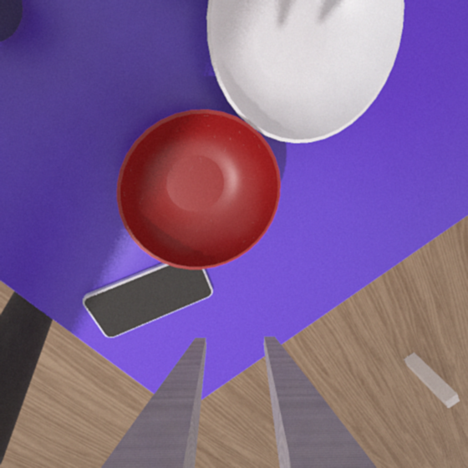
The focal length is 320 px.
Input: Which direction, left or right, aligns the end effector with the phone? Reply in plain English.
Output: Hmm, left.
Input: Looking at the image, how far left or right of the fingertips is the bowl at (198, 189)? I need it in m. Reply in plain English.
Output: Maybe 0.038 metres to the left.
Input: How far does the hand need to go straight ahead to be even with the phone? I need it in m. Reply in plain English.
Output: It's 0.241 metres.
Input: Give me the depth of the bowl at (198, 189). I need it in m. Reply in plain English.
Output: Roughly 0.347 metres from the viewpoint.
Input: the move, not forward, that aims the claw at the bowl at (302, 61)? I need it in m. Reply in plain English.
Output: That's 0.071 metres to the right and 0.153 metres up.
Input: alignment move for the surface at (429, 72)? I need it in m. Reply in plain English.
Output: Slide 0.229 metres to the right and 0.152 metres up.
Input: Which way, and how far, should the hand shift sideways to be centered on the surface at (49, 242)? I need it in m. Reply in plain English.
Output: Roughly 0.192 metres to the left for the surface at (49, 242).
